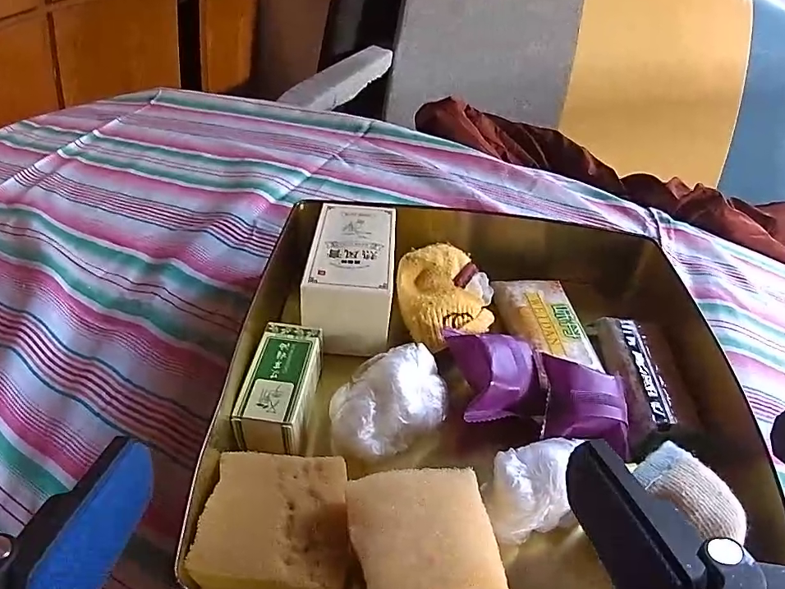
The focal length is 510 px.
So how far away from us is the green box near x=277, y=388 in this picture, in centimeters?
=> 24.4 centimeters
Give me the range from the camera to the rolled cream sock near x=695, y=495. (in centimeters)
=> 17.8 centimeters
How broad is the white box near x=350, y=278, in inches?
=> 2.1 inches
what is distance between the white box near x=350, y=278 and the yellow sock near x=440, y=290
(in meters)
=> 0.056 meters
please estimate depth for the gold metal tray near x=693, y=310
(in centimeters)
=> 28.2 centimeters
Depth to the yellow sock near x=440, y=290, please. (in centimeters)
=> 30.0 centimeters
